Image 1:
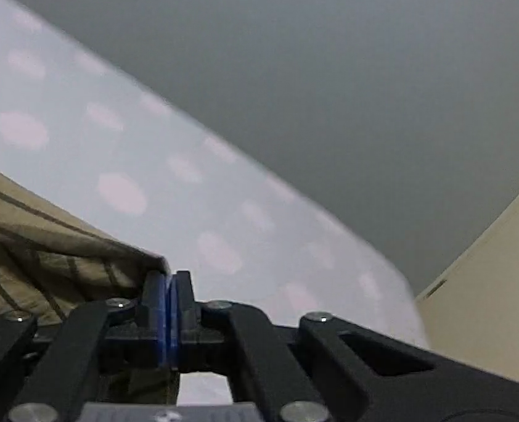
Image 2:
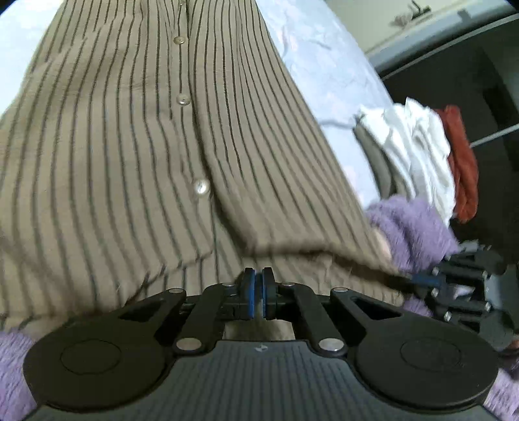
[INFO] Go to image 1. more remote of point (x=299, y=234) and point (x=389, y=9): point (x=389, y=9)
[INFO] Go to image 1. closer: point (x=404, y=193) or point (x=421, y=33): point (x=421, y=33)
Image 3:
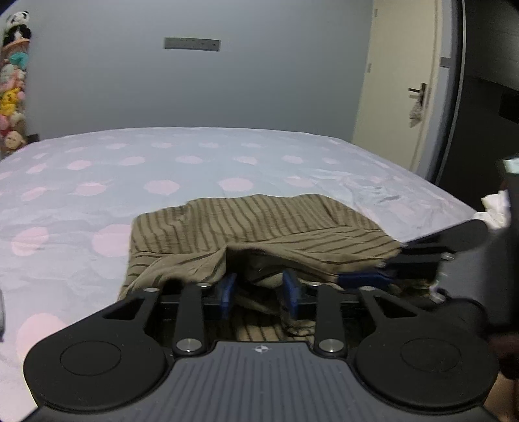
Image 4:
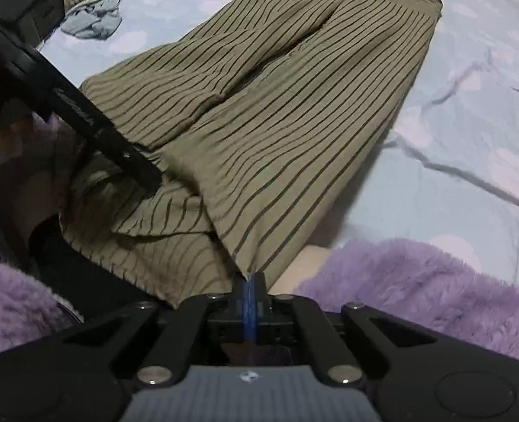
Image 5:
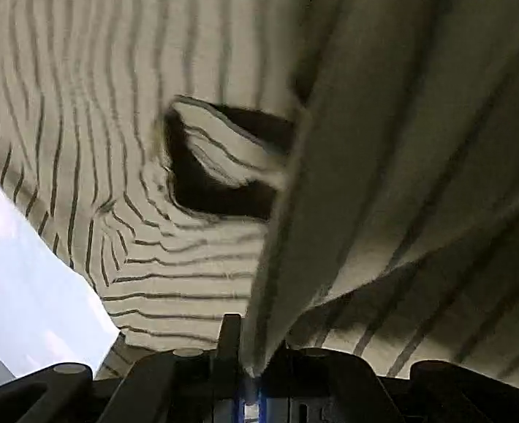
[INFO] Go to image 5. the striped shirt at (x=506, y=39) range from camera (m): 0.08
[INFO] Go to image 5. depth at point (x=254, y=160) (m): 0.14
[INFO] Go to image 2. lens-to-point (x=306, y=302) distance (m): 0.09
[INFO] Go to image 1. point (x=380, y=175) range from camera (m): 1.62
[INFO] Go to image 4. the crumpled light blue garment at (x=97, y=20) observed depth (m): 0.42
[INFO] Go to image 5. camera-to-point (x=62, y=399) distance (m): 0.08
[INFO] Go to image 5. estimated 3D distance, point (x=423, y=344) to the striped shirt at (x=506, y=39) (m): 0.08
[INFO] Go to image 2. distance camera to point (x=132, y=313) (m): 0.07
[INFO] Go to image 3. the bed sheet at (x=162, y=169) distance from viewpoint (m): 0.50
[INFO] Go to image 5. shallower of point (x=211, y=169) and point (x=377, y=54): point (x=377, y=54)
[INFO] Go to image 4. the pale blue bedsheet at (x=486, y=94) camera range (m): 0.33
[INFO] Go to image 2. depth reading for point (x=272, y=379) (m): 0.05
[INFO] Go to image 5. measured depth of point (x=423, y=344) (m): 0.14
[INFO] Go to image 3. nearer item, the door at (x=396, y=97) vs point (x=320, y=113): door at (x=396, y=97)
